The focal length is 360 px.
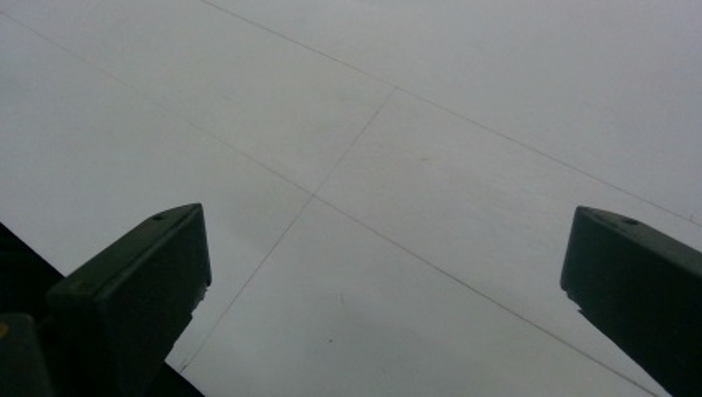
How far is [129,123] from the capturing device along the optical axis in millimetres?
231

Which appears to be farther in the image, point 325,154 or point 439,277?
point 325,154

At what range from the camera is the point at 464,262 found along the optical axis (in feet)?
0.607

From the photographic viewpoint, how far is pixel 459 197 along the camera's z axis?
200 millimetres

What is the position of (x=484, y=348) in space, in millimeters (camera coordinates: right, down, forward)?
(63, 70, 168)

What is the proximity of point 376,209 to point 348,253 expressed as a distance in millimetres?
30

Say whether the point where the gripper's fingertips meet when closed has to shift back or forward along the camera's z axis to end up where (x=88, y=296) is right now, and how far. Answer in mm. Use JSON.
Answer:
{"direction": "back", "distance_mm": 55}

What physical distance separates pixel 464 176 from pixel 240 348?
0.149 metres

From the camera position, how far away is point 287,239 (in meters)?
0.194

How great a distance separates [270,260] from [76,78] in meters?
0.199

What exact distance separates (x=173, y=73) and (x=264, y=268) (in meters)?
0.158

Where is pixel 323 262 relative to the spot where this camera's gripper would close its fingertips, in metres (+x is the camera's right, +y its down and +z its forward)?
(-0.023, 0.027, 0.076)

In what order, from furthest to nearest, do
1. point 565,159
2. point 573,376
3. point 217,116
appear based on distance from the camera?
point 217,116, point 565,159, point 573,376

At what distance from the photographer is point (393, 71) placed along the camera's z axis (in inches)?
9.49

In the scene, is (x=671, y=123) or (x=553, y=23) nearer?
(x=671, y=123)

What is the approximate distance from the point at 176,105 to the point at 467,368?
230 mm

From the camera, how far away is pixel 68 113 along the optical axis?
0.237m

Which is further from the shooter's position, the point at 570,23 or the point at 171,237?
the point at 570,23

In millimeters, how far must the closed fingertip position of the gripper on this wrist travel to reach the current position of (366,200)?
90

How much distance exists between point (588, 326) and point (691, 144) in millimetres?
132

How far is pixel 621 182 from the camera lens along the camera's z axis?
20.0 centimetres

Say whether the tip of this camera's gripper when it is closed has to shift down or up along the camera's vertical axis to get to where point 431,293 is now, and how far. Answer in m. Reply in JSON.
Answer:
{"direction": "down", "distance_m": 0.041}

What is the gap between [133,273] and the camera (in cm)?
6.5

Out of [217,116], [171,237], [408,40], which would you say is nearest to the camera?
[171,237]

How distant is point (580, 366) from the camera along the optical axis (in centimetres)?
16.2

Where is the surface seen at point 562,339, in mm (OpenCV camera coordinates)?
(99, 67, 168)

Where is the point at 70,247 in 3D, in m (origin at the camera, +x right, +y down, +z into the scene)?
(-0.154, 0.027, 0.197)
